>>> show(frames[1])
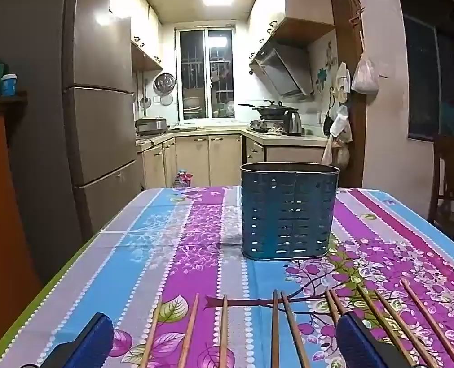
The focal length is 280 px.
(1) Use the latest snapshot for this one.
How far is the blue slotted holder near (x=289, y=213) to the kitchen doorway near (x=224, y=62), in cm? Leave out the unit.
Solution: 355.8
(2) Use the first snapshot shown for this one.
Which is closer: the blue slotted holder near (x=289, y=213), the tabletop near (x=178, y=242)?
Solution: blue slotted holder
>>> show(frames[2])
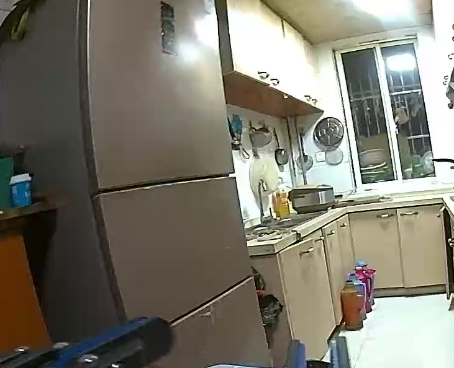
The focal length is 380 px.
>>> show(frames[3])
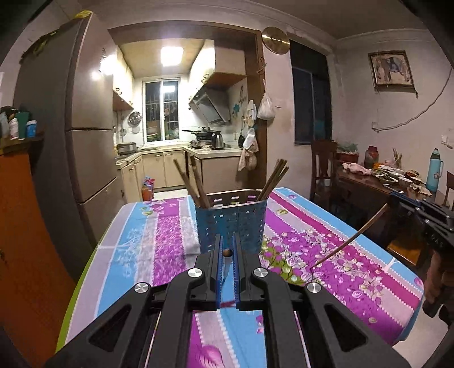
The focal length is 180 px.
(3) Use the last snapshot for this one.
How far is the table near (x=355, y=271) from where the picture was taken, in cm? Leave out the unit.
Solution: 28.3
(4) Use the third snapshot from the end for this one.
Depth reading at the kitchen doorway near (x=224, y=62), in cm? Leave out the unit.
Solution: 351.5
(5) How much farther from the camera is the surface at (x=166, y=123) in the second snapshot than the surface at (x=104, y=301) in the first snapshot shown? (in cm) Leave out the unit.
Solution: 71.0
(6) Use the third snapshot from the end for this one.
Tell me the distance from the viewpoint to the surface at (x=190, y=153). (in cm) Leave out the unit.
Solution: 321.6
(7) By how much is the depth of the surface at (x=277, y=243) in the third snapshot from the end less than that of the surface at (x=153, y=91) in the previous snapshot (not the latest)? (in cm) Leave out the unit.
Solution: 58.4
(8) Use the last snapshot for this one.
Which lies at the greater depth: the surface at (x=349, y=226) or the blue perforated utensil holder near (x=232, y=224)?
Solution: surface at (x=349, y=226)
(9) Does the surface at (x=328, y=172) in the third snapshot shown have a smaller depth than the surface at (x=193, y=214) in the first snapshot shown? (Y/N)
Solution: N
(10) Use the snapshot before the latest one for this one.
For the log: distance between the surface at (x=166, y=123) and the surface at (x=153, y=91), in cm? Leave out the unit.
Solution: 9.6
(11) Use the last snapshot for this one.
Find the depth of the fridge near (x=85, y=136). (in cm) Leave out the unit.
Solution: 62.6
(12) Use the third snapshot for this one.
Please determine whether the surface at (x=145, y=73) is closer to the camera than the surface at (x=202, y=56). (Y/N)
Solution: N
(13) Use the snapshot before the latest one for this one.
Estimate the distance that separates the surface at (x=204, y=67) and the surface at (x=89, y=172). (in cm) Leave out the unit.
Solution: 54.8
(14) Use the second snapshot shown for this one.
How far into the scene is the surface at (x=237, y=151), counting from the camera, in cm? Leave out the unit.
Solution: 265.7
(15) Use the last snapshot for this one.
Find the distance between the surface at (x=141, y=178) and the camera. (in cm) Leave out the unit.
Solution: 249.6
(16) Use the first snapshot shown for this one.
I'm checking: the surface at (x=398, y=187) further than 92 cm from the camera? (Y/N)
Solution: Y
